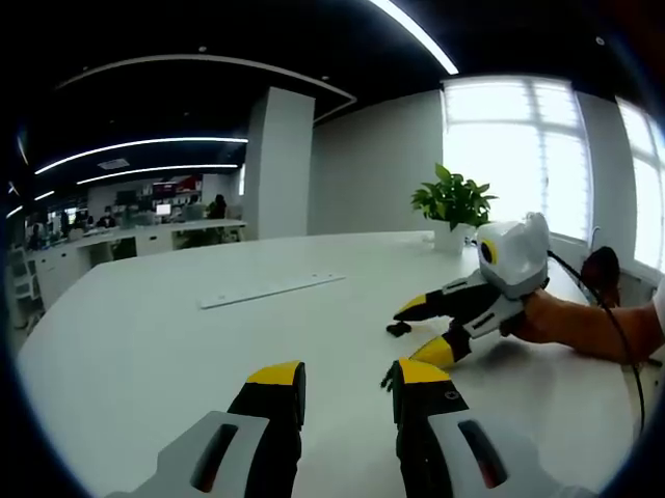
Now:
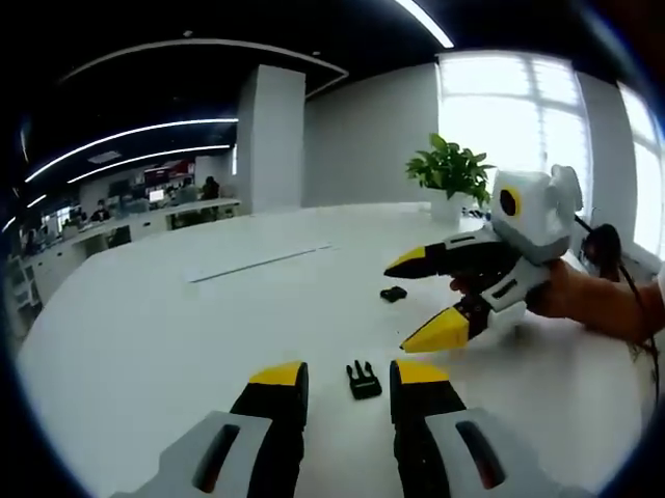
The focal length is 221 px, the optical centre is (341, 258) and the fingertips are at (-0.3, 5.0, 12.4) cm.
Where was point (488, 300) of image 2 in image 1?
[469, 330]
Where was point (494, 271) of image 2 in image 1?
[480, 307]
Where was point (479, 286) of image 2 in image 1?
[464, 320]
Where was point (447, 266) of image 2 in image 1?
[444, 310]
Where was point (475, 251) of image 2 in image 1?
[466, 294]
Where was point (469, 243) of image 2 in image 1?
[462, 287]
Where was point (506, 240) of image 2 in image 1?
[490, 281]
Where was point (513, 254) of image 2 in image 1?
[496, 292]
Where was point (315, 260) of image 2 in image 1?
[324, 293]
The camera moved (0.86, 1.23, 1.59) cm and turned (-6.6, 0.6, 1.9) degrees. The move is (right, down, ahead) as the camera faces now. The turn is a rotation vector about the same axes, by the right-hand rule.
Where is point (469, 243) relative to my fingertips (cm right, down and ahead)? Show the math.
Match in image 1: (462, 287)
Lens distortion: large, but it mostly cancels out here
Corrected for the turn = (462, 287) rotated by (6.6, -0.6, -1.9) degrees = (459, 257)
Shift in y = 257 - 243 = 14 px
Pixels from centre = 257 - 258 = -1 px
Depth = (focal length × move down - pixels from centre × move ahead) / shift = (221 × 1.23 - (-1) × 1.59) / 14 = (271.83 - (-1.59)) / 14 = 273.42 / 14 = 19.5 cm
Right of the camera ≈ 12.8 cm
Down from the camera ≈ -1.6 cm
From the fingertips = (right, down, depth) - fingertips = (12.8, -1.6, 19.5) - (-0.3, 5.0, 12.4) = (13.1, -6.6, 7.1) cm
Between the fingers? no
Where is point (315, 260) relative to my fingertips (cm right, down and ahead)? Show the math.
Match in image 1: (324, 293)
Lens distortion: small
Corrected for the turn = (324, 293) rotated by (6.6, -0.6, -1.9) degrees = (323, 268)
Shift in x = 323 - 315 = 8 px, too small to triangulate
Depth ≈ 36.0 cm
Right of the camera = (x - centre x) × depth / focal length = (315 - 341) × 36.0 / 221 = -4.2 cm
Down from the camera = (y - centre y) × depth / focal length = (260 - 258) × 36.0 / 221 = 0.3 cm
From the fingertips = (right, down, depth) - fingertips = (-4.2, 0.3, 36.0) - (-0.3, 5.0, 12.4) = (-3.9, -4.7, 23.6) cm
Between the fingers? no
